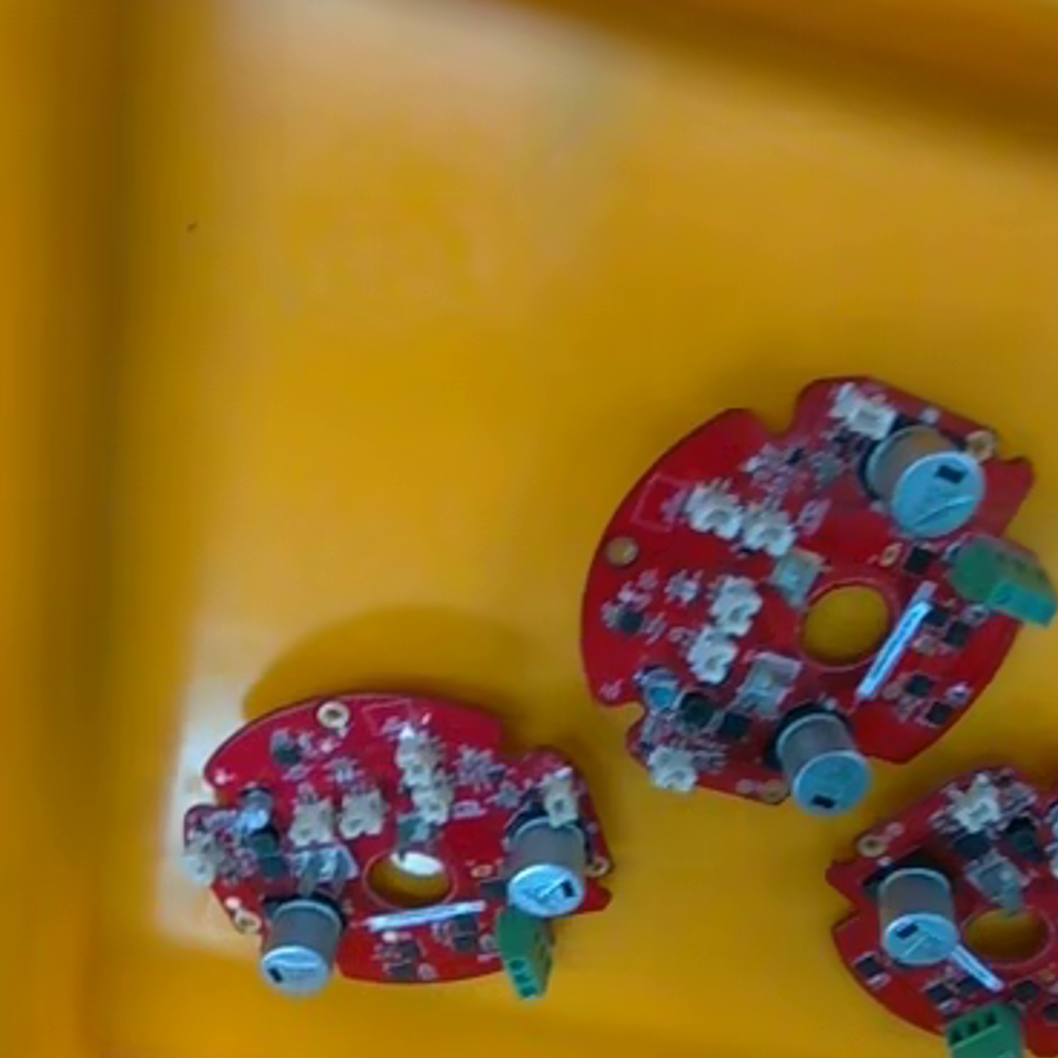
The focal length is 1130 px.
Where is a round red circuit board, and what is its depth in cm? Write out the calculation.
Pixel: (656, 605)
Edges: (589, 568), (970, 605)
Span in pixels = √((970 − 589)² + (605 − 568)²) = 383 px
Real span ≈ 7.7 cm
Depth = focal length × real span / span in pixels = 1130 × 7.7 / 383 = 22.7 cm
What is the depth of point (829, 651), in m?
0.233
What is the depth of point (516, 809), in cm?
24.4
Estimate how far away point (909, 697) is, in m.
0.236
